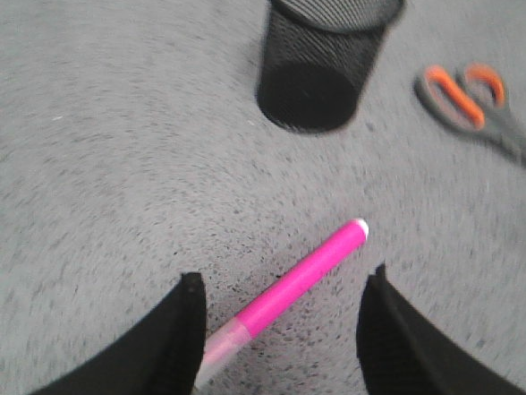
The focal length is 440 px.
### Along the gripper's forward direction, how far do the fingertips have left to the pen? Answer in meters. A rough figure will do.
Looks like 0.11 m.

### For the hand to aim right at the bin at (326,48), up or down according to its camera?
Shift up, then it points at the bin.

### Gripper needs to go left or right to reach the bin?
Looks like right.

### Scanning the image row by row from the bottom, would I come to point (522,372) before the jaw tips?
Yes.

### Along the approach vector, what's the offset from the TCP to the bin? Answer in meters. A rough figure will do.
About 0.17 m.

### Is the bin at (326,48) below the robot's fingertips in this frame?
No.

